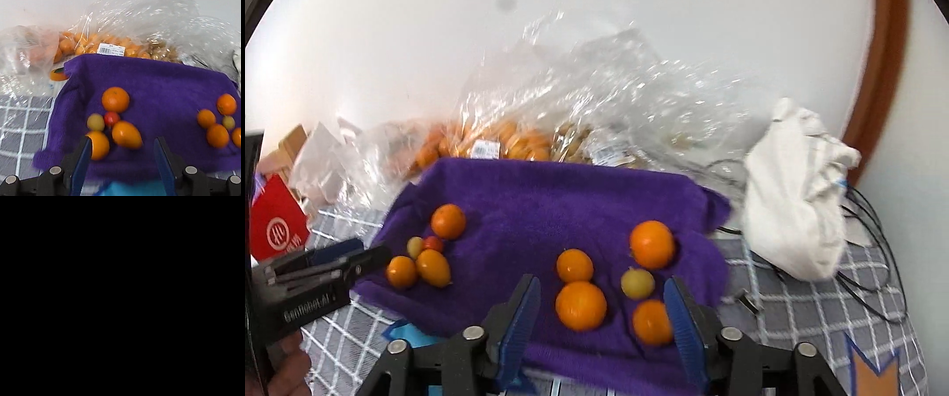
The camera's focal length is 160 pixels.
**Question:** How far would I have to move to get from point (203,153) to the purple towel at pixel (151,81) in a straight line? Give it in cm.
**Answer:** about 16.5cm

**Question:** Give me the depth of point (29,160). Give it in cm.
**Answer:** about 17.5cm

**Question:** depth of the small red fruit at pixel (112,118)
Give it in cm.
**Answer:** about 21.6cm

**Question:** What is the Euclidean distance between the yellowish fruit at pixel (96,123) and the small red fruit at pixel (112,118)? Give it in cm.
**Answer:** about 2.3cm

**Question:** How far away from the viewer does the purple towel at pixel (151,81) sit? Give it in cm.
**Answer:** about 30.1cm

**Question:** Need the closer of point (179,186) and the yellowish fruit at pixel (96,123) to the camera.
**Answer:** point (179,186)

